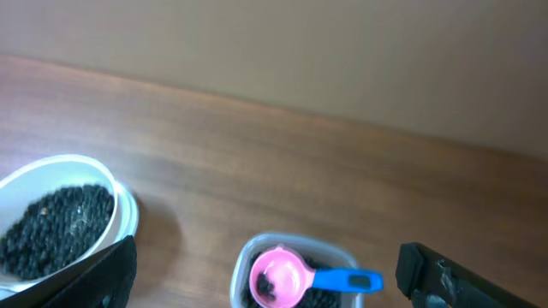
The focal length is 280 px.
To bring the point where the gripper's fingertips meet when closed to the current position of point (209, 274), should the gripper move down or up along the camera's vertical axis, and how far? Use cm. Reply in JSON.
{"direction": "down", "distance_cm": 14.4}

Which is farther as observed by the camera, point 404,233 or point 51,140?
point 51,140

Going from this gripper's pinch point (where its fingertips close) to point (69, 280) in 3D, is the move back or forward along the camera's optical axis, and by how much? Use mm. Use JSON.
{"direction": "back", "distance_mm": 30}

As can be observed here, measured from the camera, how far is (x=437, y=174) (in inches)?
20.82

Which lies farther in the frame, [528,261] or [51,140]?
[51,140]

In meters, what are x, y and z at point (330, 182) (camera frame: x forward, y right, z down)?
(0.506, 0.109, 0.053)

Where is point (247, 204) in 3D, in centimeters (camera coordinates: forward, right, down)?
(47.5, -4.1, 8.7)

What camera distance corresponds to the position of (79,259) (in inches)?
13.18

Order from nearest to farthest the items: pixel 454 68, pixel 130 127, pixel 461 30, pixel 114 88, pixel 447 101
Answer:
pixel 461 30 → pixel 454 68 → pixel 447 101 → pixel 130 127 → pixel 114 88

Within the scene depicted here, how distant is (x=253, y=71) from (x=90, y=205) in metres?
0.357

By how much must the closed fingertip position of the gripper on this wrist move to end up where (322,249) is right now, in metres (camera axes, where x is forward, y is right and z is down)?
(0.273, 0.068, 0.093)

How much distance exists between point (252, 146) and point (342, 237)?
0.231 metres

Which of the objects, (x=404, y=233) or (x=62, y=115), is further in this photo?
(x=62, y=115)

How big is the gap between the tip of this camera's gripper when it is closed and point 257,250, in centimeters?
29.2

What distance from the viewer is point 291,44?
1.555ft

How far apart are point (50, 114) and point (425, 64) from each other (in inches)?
27.81

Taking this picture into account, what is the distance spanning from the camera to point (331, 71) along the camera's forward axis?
502mm

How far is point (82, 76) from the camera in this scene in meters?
0.616

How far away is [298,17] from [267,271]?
38.0 centimetres

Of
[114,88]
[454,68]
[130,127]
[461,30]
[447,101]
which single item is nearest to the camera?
[461,30]

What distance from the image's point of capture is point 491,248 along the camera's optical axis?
1.496ft

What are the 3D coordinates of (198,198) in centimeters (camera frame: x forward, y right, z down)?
(47.5, -12.5, 7.7)

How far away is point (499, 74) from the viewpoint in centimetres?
43.9

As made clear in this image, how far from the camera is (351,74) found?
1.635 feet

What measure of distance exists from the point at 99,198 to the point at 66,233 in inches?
2.36

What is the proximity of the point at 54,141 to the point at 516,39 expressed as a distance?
78.3 centimetres

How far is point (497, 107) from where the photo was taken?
491 millimetres
